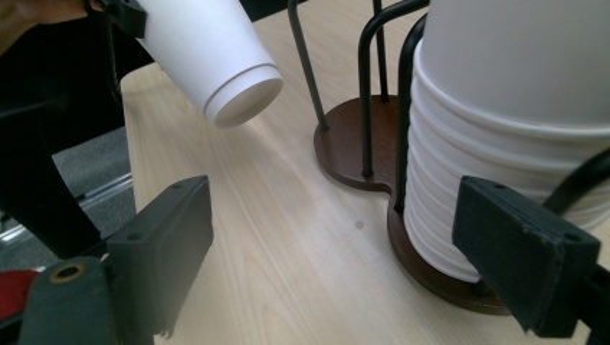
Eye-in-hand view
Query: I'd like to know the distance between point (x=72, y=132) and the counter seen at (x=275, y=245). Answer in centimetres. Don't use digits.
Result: one hundred forty-four centimetres
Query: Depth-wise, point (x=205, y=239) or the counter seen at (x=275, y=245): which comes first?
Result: point (x=205, y=239)
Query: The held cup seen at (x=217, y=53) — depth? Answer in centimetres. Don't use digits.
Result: twenty centimetres
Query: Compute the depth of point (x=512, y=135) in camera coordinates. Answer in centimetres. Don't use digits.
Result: nine centimetres
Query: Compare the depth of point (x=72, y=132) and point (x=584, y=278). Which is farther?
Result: point (x=72, y=132)
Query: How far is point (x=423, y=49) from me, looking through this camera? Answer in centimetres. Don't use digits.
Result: twelve centimetres
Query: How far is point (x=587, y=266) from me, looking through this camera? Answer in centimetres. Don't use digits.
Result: six centimetres
